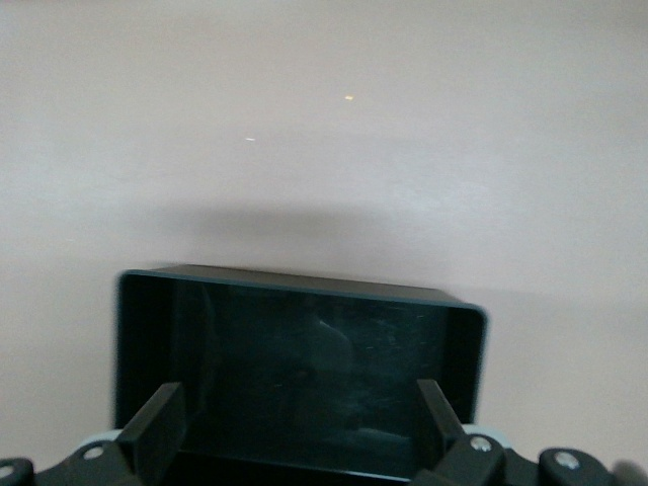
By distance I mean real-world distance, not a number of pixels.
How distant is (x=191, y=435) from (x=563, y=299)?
17.52 inches

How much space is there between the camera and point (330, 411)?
0.441 m

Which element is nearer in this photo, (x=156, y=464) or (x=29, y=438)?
(x=156, y=464)

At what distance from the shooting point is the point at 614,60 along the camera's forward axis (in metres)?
0.387

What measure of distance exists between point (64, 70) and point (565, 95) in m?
0.538

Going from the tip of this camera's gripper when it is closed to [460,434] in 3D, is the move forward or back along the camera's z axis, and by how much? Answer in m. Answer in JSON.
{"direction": "back", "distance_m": 0.052}

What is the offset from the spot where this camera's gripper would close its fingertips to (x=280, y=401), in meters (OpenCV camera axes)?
(-0.041, 0.119, 0.282)

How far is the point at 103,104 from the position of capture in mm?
433

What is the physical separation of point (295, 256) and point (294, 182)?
0.264 ft

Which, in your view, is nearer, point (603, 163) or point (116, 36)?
point (603, 163)

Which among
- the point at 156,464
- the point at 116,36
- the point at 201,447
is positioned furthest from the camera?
the point at 201,447

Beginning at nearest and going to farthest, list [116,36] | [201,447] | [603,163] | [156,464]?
1. [156,464]
2. [603,163]
3. [116,36]
4. [201,447]

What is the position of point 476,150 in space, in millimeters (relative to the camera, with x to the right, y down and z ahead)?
(155, -98, 405)

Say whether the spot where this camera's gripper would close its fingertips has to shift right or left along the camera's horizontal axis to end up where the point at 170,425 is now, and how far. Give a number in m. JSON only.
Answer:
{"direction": "left", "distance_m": 0.044}

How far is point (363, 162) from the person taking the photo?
1.363ft

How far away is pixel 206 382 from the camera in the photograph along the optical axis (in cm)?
45.2

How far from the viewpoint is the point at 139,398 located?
39.1cm

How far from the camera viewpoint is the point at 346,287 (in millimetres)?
369

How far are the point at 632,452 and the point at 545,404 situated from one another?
103mm

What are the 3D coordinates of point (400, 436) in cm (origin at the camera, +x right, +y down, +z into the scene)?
(8.3, 21.5, 43.6)

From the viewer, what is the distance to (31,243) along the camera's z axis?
0.455 m

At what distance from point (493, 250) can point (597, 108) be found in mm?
174

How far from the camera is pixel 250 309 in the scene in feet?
1.440

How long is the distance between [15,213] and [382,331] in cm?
44.4

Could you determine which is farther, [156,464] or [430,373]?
[430,373]

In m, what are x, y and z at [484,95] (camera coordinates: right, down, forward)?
(0.162, -0.153, 0.399)

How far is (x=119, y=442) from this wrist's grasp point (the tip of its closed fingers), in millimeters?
71
